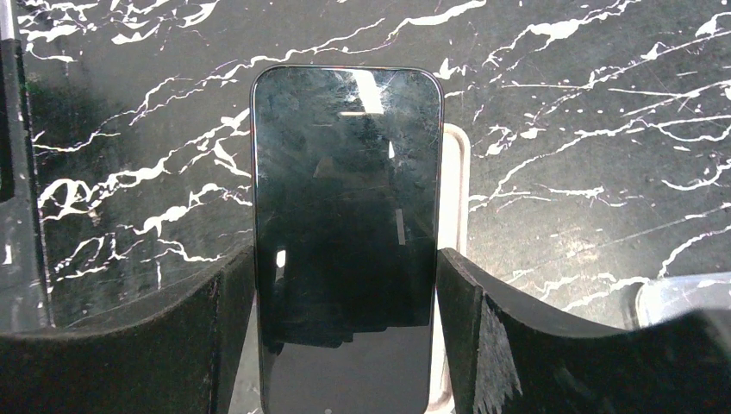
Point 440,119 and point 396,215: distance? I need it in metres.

Just about 0.038 m.

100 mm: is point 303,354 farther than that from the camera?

Yes.

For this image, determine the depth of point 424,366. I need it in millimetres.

Approximately 151 mm.

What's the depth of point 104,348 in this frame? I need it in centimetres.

I'd estimate 5.9 cm.

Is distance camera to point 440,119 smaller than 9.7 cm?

No.

